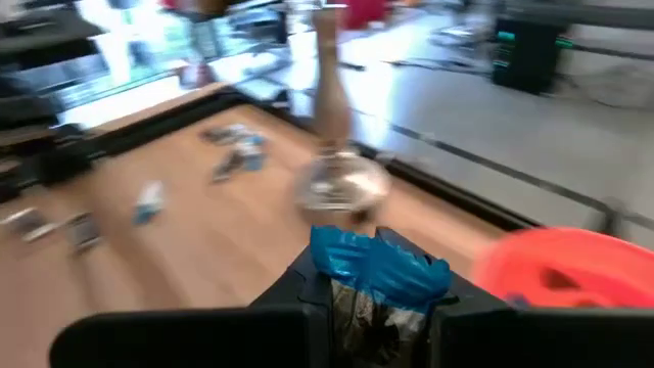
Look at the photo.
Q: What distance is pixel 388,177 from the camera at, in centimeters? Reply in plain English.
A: From the lens, pixel 388,177 is about 50.7 cm away.
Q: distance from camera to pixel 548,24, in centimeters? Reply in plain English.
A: The estimated depth of pixel 548,24 from the camera is 243.7 cm.
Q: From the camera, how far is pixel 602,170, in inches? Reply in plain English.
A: In this image, the depth of pixel 602,170 is roughly 76.7 in.
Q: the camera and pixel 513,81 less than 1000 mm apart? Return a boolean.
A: false
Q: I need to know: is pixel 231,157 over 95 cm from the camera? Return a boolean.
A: false
